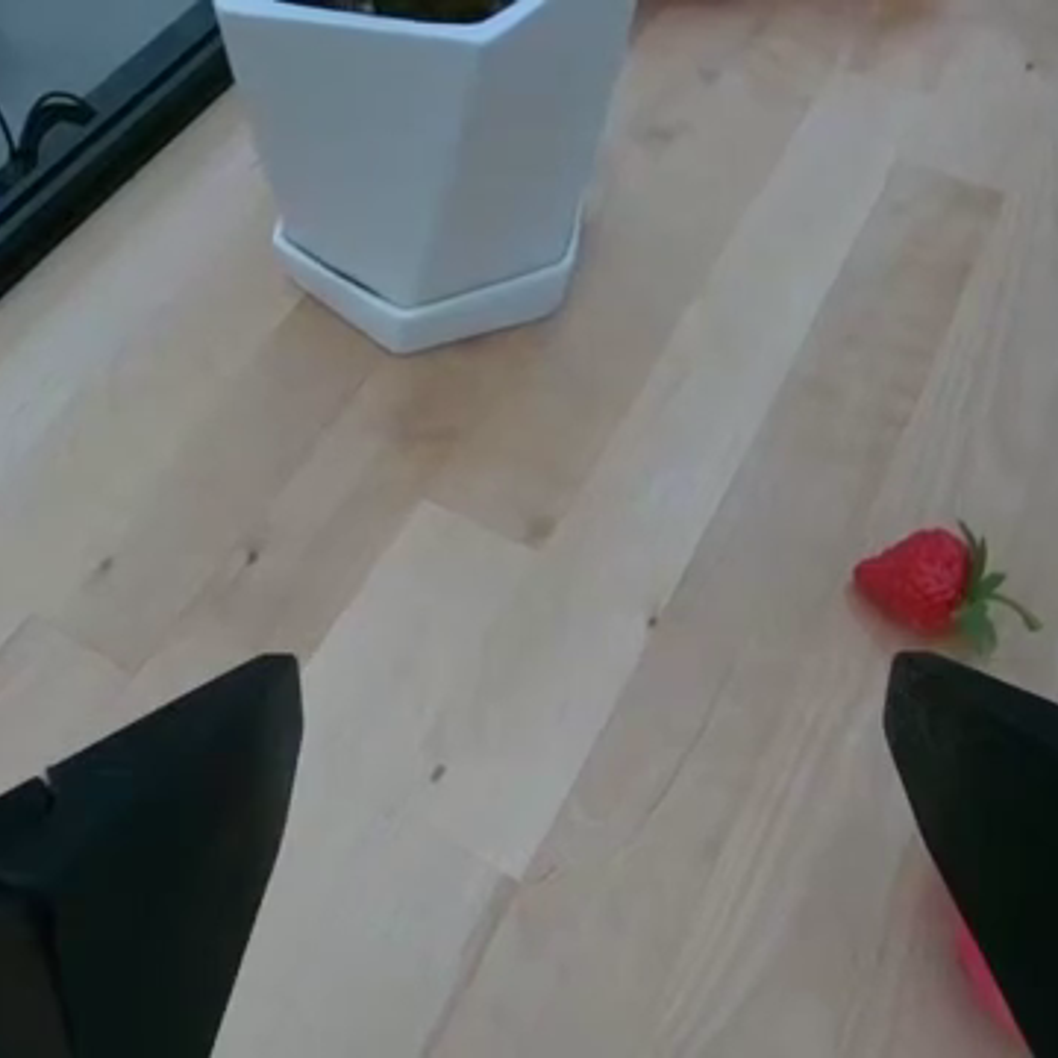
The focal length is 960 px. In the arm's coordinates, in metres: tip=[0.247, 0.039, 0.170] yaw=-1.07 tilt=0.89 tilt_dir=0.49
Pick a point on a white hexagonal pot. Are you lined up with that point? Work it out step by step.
White hexagonal pot: pixel (427, 119)
Going straight down, the gripper lands at: (550, 945)
Gap right in the image ≈ -0.036 m
Gap up in the image ≈ 0.209 m
Image right, in the arm's axes = (cos(yaw), sin(yaw)) = (cos(-1.07), sin(-1.07)) = (0.480, -0.877)
Image up, in the arm's axes = (-sin(yaw), cos(yaw)) = (0.877, 0.480)
Move = gap right · image right + gap up · image up = -0.036 · (0.480, -0.877) + 0.209 · (0.877, 0.480) = (0.166, 0.132) m
New position = tip + move = (0.247, 0.039) + (0.166, 0.132) = (0.413, 0.171) m
Length of the move = √(0.166² + 0.132²) = 0.212 m
Lined up (within 0.02 m)? 0.212 ≥ 0.02, so no
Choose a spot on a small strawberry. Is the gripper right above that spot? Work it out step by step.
Small strawberry: pixel (930, 586)
Going straight down, the gripper lands at: (550, 945)
Gap right in the image ≈ 0.119 m
Gap up in the image ≈ 0.100 m
Image right, in the arm's axes = (cos(yaw), sin(yaw)) = (cos(-1.07), sin(-1.07)) = (0.480, -0.877)
Image up, in the arm's axes = (-sin(yaw), cos(yaw)) = (0.877, 0.480)
Move = gap right · image right + gap up · image up = 0.119 · (0.480, -0.877) + 0.100 · (0.877, 0.480) = (0.145, -0.056) m
New position = tip + move = (0.247, 0.039) + (0.145, -0.056) = (0.392, -0.017) m
Length of the move = √(0.145² + (-0.056)²) = 0.155 m
Lined up (within 0.02 m)? 0.155 ≥ 0.02, so no
